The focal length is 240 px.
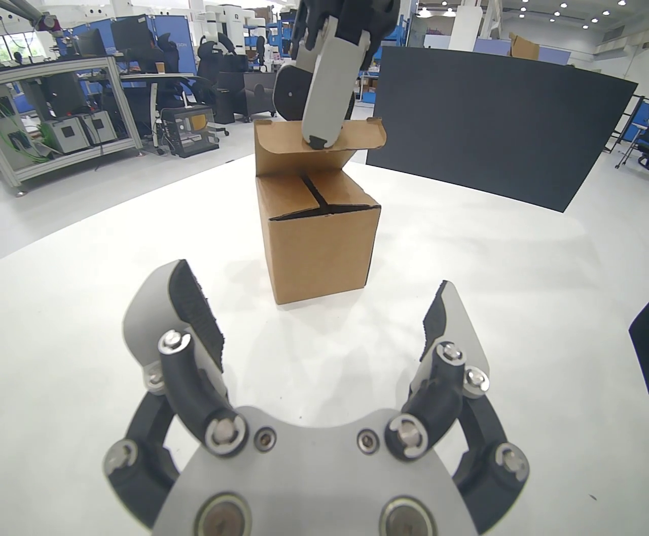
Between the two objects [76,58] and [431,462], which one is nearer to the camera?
[431,462]

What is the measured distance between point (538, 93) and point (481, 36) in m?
7.362

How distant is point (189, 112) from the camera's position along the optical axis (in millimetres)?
2535

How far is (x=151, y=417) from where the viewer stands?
7.1 centimetres

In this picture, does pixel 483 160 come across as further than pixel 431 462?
Yes

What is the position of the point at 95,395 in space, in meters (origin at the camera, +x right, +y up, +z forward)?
(-0.144, -0.080, 0.148)

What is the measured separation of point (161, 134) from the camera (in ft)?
8.692

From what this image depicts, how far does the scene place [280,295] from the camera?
0.202 meters

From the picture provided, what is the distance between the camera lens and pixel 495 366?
0.168 metres

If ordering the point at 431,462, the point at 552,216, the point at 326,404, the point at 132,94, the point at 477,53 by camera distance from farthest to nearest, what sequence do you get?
the point at 132,94
the point at 477,53
the point at 552,216
the point at 326,404
the point at 431,462

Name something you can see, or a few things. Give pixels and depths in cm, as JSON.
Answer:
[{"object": "carton", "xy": [320, 243], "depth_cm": 17.9}]

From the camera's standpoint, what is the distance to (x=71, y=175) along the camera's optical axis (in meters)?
2.232

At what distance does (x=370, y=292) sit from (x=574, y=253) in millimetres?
272

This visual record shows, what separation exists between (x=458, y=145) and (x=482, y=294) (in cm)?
84.5

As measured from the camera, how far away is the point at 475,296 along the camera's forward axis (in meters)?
0.220

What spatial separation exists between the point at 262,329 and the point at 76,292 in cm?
18.7

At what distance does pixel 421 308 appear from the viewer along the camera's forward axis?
0.208m

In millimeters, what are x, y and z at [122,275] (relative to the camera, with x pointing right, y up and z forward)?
(-193, -4, 234)
